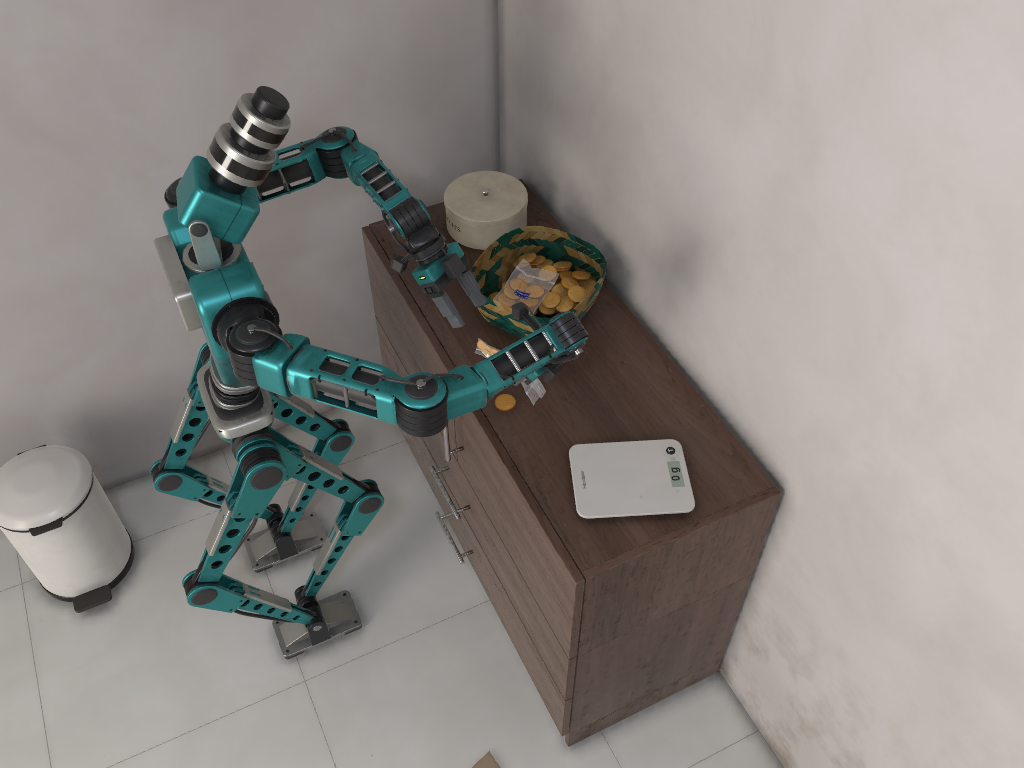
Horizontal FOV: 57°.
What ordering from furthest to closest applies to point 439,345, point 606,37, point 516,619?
point 516,619 > point 439,345 > point 606,37

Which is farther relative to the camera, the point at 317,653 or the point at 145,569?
the point at 145,569

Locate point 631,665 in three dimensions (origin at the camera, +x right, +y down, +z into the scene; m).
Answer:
(0.260, 0.612, 2.043)

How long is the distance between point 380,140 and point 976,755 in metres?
1.813

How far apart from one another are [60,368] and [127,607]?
650 millimetres

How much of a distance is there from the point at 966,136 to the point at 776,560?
1011 mm

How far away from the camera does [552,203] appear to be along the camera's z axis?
7.627 feet

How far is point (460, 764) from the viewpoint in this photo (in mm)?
2204

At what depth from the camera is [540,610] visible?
6.376 feet

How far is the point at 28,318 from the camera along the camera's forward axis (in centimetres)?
223.6

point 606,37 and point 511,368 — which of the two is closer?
point 511,368

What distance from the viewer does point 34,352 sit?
2307 millimetres

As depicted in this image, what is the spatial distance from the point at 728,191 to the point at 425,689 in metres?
1.426

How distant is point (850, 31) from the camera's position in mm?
1236

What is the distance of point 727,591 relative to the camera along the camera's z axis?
78.62 inches

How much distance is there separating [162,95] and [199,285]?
65.8 cm

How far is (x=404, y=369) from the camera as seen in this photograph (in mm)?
2402

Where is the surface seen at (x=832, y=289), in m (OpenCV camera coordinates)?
(0.494, -0.146, 1.447)

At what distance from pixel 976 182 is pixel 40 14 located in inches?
65.94

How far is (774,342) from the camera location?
5.382 feet

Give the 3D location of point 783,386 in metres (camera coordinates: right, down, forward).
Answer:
(0.480, 0.004, 1.661)

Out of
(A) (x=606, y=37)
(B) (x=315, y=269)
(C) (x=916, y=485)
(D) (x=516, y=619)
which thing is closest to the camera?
(C) (x=916, y=485)

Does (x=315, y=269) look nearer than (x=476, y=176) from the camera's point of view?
No
